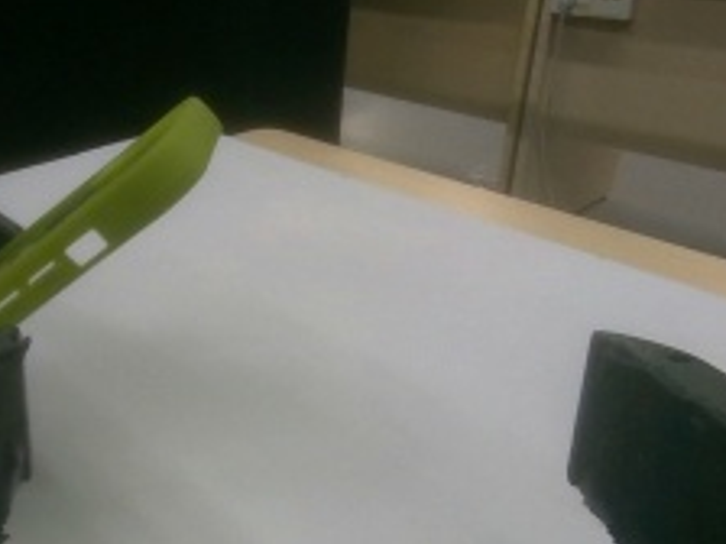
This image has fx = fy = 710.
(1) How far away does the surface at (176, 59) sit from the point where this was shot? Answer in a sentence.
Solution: It's about 145.9 centimeters away.
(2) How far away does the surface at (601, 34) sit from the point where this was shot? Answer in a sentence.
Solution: It's about 161.5 centimeters away.
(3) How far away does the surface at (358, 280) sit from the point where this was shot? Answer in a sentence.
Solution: It's about 40.8 centimeters away.
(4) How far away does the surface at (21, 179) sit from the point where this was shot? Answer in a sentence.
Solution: It's about 51.5 centimeters away.
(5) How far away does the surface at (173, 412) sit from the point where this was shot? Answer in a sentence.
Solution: It's about 29.0 centimeters away.
